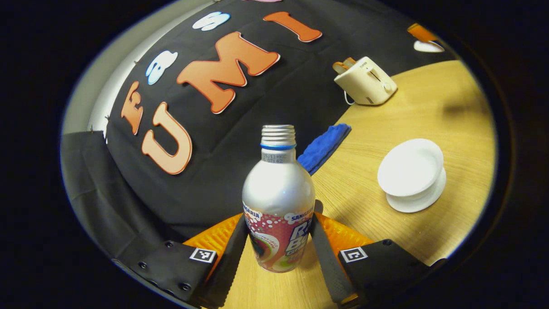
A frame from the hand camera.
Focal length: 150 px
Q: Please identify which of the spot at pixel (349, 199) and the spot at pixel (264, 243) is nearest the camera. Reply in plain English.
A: The spot at pixel (264, 243), I think.
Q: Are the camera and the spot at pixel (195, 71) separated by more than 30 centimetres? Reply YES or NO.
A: YES.
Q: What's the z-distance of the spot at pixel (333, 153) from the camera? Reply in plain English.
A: I'd say 38.6 centimetres.
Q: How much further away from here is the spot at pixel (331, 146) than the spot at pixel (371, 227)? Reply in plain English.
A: Roughly 26.0 centimetres farther from the camera.
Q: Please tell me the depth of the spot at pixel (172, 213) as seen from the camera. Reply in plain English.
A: Around 58.0 centimetres.
